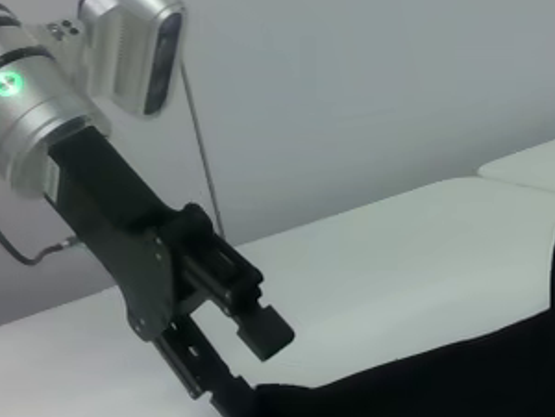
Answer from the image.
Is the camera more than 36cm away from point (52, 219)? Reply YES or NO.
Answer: YES
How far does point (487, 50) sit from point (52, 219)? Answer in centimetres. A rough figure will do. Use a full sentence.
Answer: The real-world distance between point (52, 219) and point (487, 50) is approximately 40cm.
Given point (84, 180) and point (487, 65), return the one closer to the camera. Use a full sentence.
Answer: Of point (84, 180) and point (487, 65), the camera is closer to point (84, 180).
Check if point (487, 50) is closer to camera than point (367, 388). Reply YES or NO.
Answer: NO
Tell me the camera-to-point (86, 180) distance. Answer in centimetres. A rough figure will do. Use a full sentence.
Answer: The distance from the camera to point (86, 180) is 53cm.
